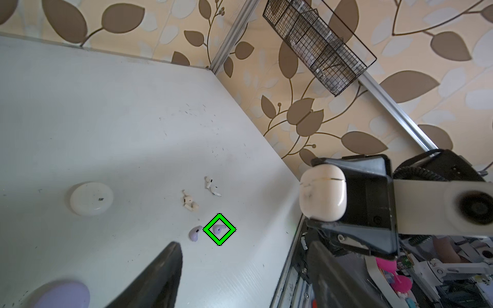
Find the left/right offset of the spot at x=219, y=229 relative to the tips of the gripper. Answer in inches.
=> 2.2 inches to the left.
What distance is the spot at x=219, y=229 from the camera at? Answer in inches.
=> Maybe 14.3 inches.
